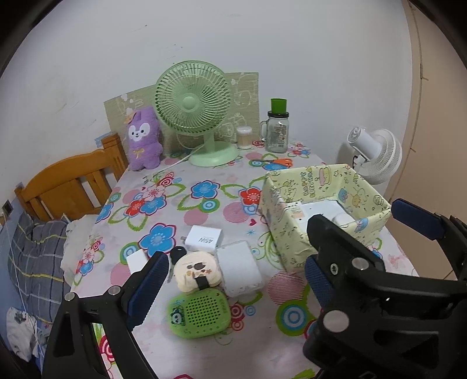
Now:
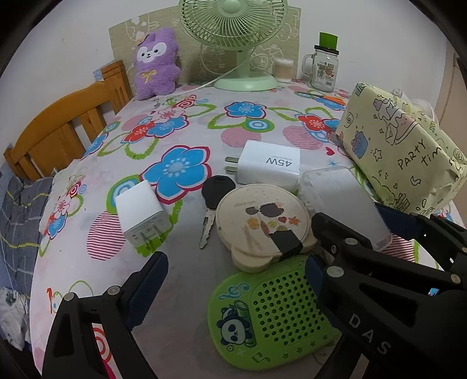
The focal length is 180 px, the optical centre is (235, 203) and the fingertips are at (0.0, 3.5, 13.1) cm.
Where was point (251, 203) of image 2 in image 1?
[190, 263]
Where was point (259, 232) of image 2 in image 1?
[190, 277]
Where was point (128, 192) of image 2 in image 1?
[133, 255]
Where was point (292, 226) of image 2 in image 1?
[207, 274]
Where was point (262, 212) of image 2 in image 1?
[194, 267]
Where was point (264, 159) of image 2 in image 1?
[198, 239]
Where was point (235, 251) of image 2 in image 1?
[179, 284]
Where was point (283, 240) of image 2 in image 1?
[200, 281]
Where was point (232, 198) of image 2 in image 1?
[182, 261]
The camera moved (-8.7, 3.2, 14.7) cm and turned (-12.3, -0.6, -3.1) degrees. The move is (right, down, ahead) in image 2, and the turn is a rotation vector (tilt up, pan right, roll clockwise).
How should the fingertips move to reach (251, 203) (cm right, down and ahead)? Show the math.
Same point in image 1: (190, 263)
Lens distortion: too large to triangulate
Depth by eye ≈ 14.4 cm
Right of the camera = (x - centre x) * depth / focal length = (251 - 235) * 14.4 / 180 = 1.3 cm
Down from the camera = (y - centre y) * depth / focal length = (203 - 203) * 14.4 / 180 = 0.0 cm
Offset = (right, down, depth) - fingertips = (1.3, 0.0, 14.4) - (0.0, 3.5, 13.1) = (1.3, -3.5, 1.3) cm
Is that point where the fingertips would close? no
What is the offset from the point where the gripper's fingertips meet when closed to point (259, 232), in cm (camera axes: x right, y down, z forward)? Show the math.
Same point in image 1: (190, 277)
Lens distortion: too large to triangulate
Depth by eye ≈ 12.4 cm
Right of the camera = (x - centre x) * depth / focal length = (259 - 235) * 12.4 / 180 = 1.7 cm
Down from the camera = (y - centre y) * depth / focal length = (232 - 203) * 12.4 / 180 = 2.0 cm
Offset = (right, down, depth) - fingertips = (1.7, 2.0, 12.4) - (0.0, 3.5, 13.1) = (1.7, -1.5, -0.7) cm
Is that point where the fingertips would close? maybe
